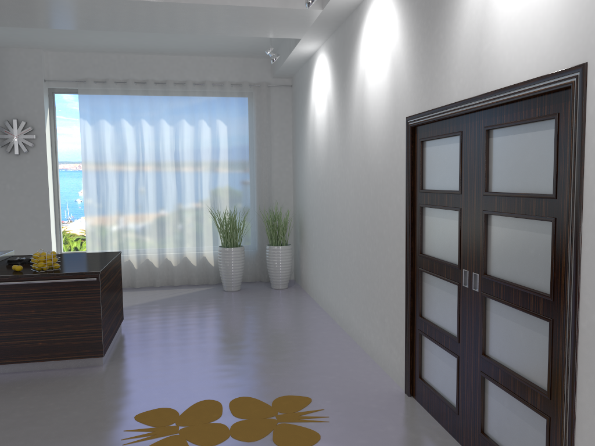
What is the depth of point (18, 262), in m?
4.96
